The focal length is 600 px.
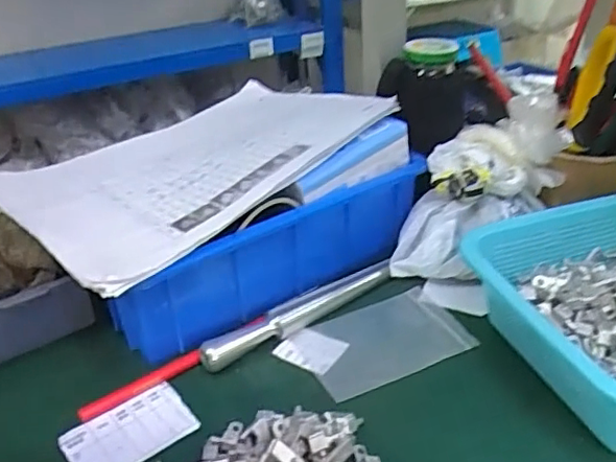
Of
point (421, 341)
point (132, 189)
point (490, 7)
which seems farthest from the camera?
point (490, 7)

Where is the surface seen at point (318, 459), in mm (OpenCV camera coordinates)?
(6, 128, 339)

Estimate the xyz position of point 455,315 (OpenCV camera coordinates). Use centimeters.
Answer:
(11.9, 6.7, 48.5)

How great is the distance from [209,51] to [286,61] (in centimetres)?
25.9

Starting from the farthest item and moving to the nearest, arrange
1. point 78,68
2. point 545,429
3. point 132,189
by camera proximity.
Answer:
1. point 78,68
2. point 132,189
3. point 545,429

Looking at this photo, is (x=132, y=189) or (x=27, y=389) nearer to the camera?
(x=27, y=389)

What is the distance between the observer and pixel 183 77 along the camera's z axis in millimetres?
2043

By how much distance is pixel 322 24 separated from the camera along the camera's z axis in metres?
1.85

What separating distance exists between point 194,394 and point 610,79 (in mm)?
389

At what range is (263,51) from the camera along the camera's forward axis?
198.2cm

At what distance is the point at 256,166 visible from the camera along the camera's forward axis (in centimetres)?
48.9

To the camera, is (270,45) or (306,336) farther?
(270,45)

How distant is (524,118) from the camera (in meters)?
0.49

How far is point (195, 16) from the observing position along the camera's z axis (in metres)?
2.24

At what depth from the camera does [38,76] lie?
74.59 inches

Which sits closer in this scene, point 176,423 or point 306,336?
point 176,423

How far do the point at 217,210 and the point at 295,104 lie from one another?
8.16 inches

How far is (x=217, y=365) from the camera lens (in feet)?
1.42

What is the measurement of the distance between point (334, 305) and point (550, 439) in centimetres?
18.5

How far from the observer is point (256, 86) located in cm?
65.7

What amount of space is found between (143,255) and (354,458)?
189 mm

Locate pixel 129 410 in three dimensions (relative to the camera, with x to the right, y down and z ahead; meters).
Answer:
(-0.121, 0.122, 0.412)

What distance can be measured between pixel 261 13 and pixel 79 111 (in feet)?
2.38
